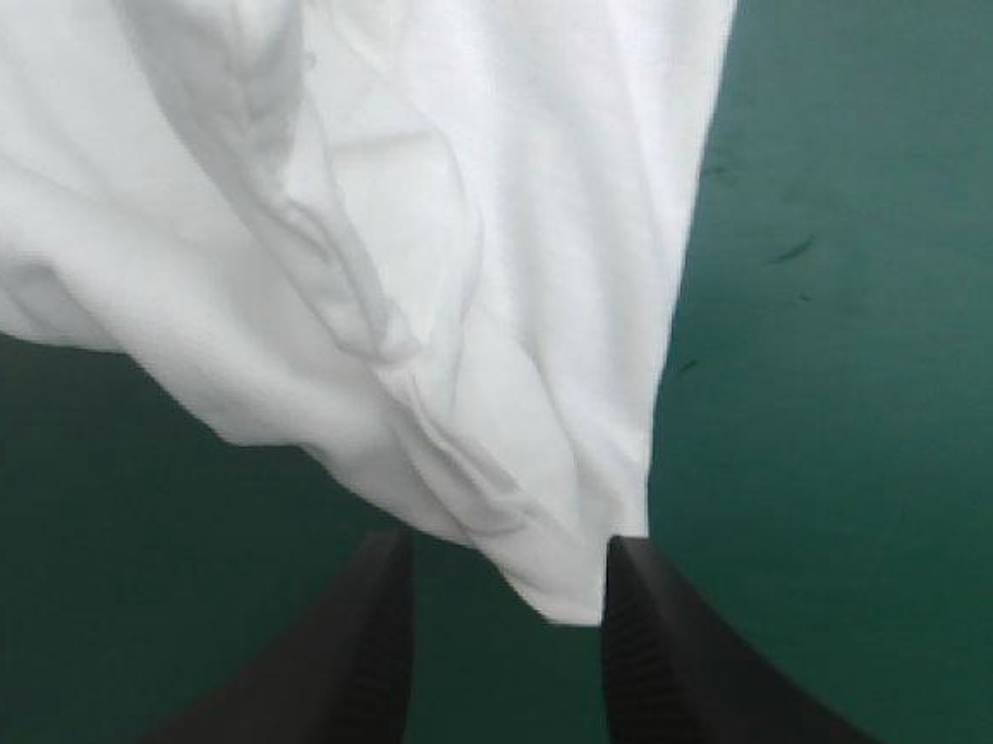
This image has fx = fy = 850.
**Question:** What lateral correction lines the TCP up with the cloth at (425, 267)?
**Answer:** 0.014 m left.

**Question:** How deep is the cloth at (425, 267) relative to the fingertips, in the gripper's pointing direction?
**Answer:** Approx. 0.040 m.

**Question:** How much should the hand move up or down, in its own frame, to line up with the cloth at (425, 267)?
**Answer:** 0.039 m up.

